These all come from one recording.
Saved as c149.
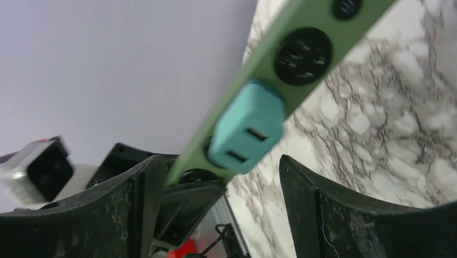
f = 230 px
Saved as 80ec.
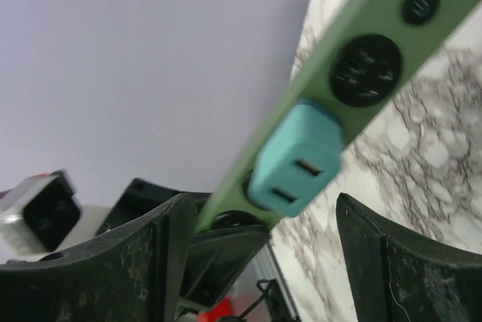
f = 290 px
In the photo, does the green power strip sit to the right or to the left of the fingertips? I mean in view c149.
right
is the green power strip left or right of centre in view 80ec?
right
